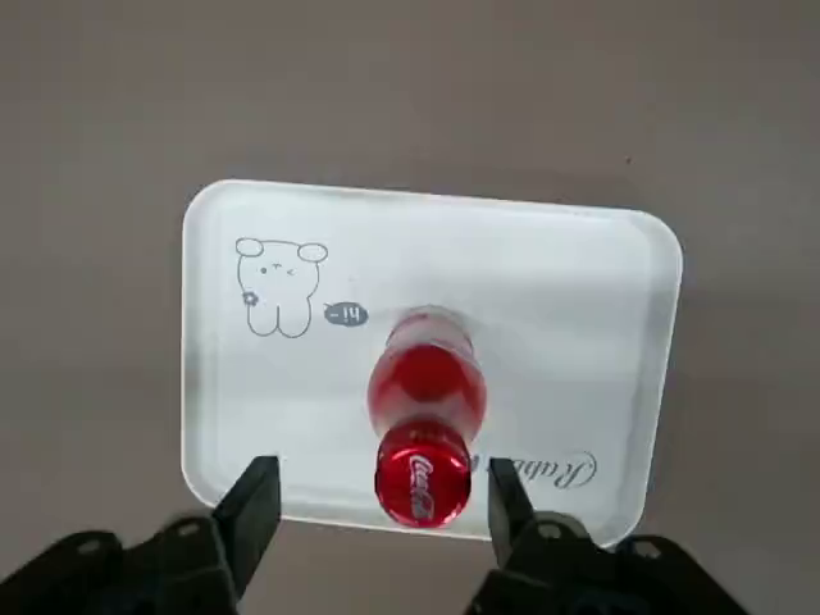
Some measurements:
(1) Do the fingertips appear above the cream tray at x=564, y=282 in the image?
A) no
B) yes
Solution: A
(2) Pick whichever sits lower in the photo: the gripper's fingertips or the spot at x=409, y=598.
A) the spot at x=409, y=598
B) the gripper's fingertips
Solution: A
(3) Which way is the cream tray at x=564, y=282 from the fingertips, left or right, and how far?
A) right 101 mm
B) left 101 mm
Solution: A
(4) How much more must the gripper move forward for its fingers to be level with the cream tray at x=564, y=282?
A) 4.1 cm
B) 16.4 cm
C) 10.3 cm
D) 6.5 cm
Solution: B
